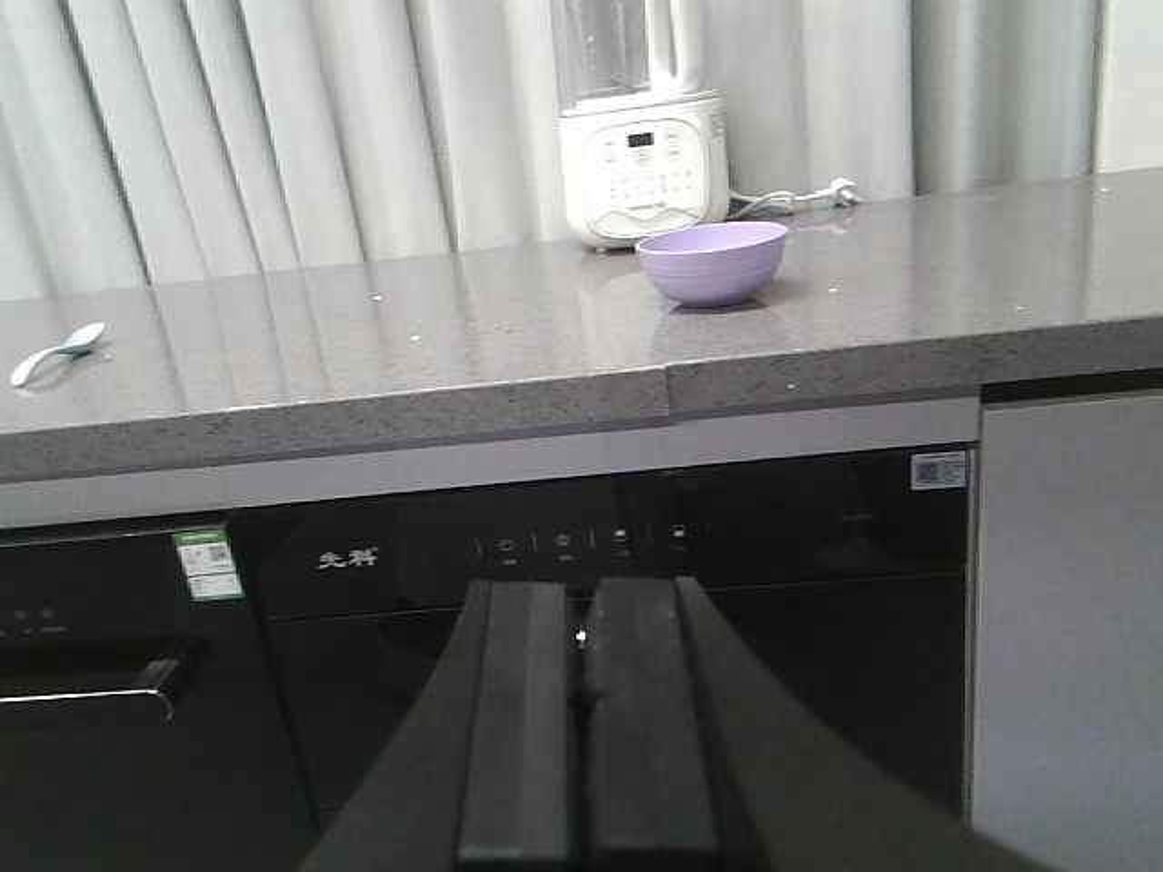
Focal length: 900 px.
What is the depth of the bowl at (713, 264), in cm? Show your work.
Real size ≈ 11.5 cm
Opposite edges: (645, 270), (779, 259)
Apparent size = sqrt((779 - 645)^2 + (270 - 259)^2) = 134 px
Depth = focal length * real size / apparent size = 900 * 11.5 / 134 = 77.2 cm
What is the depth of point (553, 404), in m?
0.681
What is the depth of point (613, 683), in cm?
9.4
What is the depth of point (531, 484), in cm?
72.3
